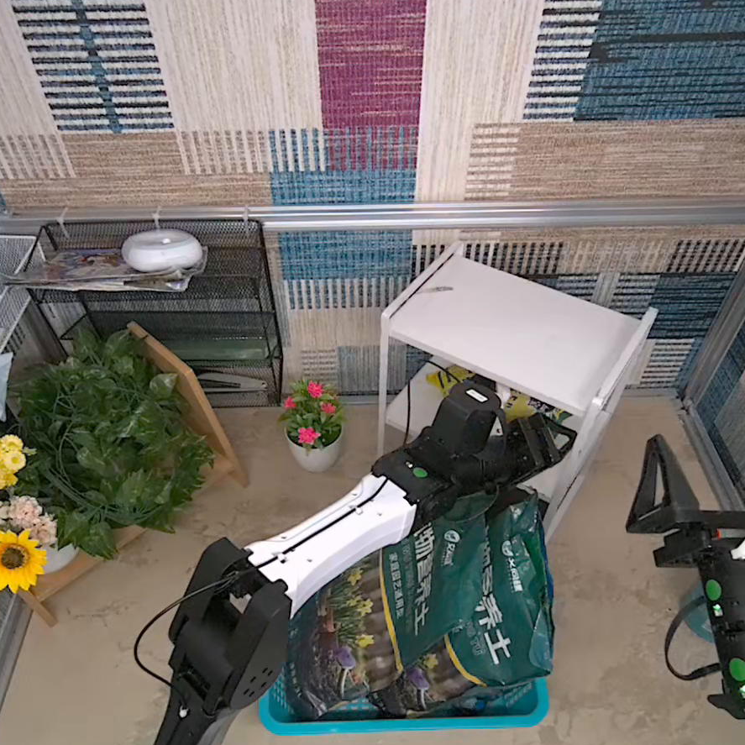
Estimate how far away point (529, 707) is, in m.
0.766
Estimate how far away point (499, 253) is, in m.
1.038
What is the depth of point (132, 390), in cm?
87.5
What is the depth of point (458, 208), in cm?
96.9
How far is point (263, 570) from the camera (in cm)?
54.1
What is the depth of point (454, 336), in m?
0.820
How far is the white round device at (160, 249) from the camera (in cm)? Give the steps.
Opposite edges: (119, 249), (202, 249)
Real size: about 11.5 cm
Size in the image = 202 - 119 = 83 px
Focal length: about 640 px
Depth = focal length * real size / size in the image = 640 * 11.5 / 83 = 88.7 cm
